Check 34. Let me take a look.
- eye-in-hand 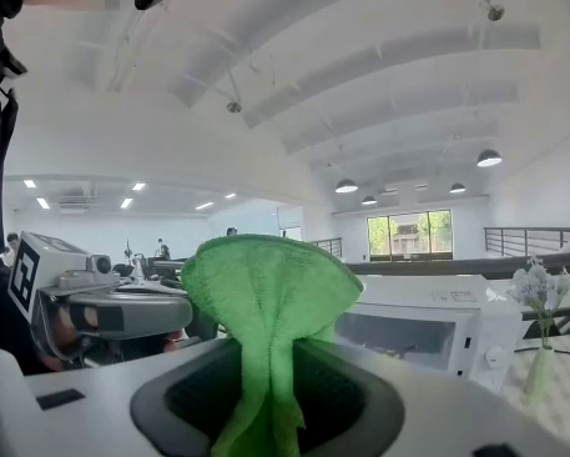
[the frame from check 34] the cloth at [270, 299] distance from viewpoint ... 0.09 m
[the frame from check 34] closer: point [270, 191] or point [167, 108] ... point [167, 108]
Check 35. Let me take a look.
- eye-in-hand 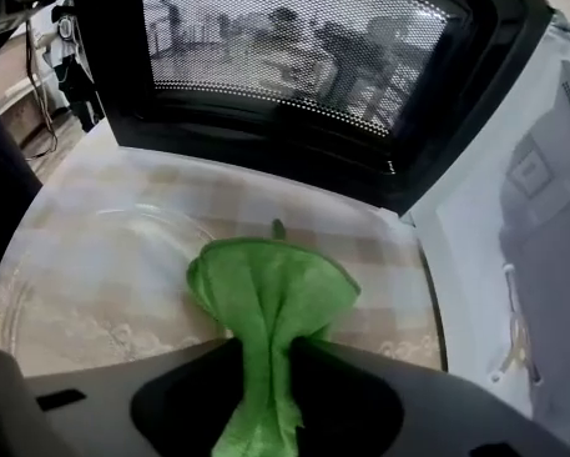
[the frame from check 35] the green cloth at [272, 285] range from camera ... 0.10 m
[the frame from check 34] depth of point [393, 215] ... 6.17 m
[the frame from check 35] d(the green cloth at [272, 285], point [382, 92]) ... 0.16 m
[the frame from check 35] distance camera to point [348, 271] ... 0.16 m
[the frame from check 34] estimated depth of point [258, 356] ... 0.08 m
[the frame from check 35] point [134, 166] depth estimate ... 0.18 m
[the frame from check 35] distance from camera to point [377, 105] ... 0.13 m
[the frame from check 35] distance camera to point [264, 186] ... 0.20 m
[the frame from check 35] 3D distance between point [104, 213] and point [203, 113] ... 0.14 m
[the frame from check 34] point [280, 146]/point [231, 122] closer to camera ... point [231, 122]
